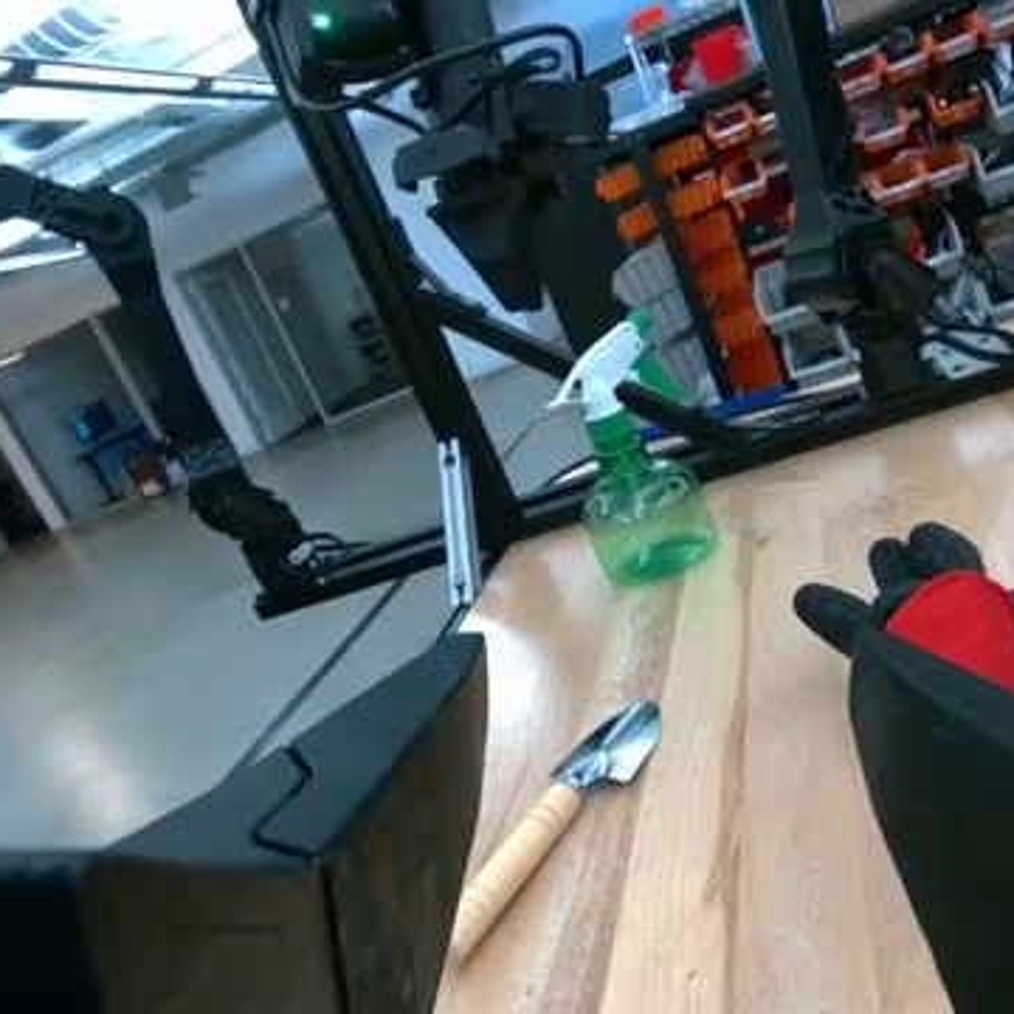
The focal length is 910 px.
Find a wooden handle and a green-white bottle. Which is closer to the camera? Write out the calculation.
Wooden handle: pixel (505, 871), depth ≈ 38.2 cm
Green-white bottle: pixel (649, 522), depth ≈ 62.1 cm
Depths: 38.2 < 62.1
Closer to the camera: wooden handle
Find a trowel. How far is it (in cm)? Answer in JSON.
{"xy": [606, 759], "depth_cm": 44.4}
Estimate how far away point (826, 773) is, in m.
0.379
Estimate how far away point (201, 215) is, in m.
4.901
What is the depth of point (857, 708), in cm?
10.5
